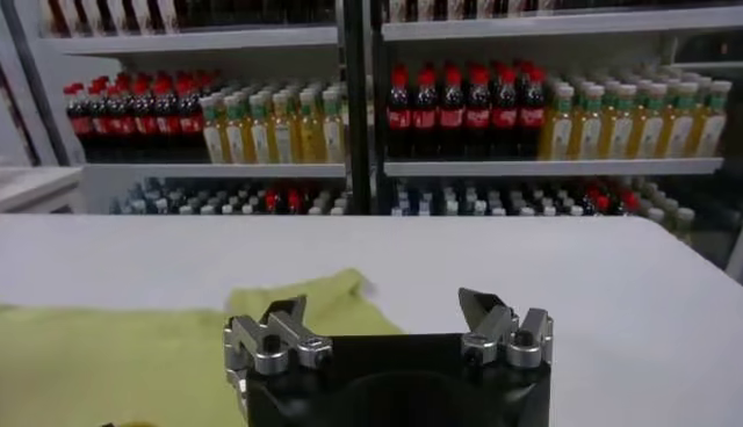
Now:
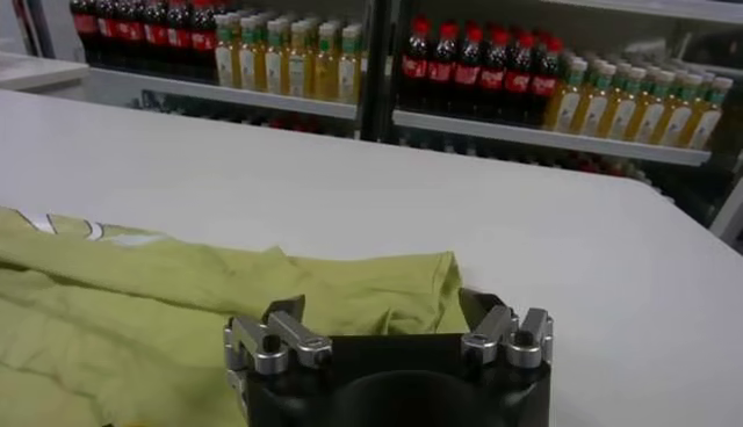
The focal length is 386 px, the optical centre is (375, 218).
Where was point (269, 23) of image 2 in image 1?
[251, 98]
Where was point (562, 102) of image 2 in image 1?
[554, 130]
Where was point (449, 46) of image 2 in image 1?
[430, 93]
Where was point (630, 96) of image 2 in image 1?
[625, 114]
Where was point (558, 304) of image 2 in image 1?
[560, 410]
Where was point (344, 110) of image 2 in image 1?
[333, 170]
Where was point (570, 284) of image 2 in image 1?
[573, 378]
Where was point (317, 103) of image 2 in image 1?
[307, 167]
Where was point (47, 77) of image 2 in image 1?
[44, 187]
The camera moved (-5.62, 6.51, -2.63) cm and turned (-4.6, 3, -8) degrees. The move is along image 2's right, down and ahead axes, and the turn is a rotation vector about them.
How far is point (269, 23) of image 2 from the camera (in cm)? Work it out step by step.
In image 1: (251, 98)
Lens distortion: small
With the camera's turn undone = (251, 98) rotated by (4.6, -3, 8) degrees = (245, 42)
Shift in x = 245 - 269 = -24 px
Pixels from centre = 245 - 375 = -130 px
Depth = (focal length * move right - pixels from centre * move ahead) / shift = (386 * (-5.62) - (-130) * (-2.63)) / (-24) = (-2169.32 - 341.9) / (-24) = -2511.22 / (-24) = 104.6 cm
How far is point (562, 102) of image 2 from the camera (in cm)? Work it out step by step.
In image 1: (554, 130)
Lens distortion: small
With the camera's turn undone = (554, 130) rotated by (4.6, -3, 8) degrees = (546, 124)
Shift in y = 124 - 102 = 22 px
Pixels from centre = 124 - 218 = -94 px
Depth = (focal length * move down - pixels from centre * move ahead) / shift = (386 * 6.51 - (-94) * (-2.63)) / 22 = (2512.86 - 247.22) / 22 = 2265.64 / 22 = 103.0 cm
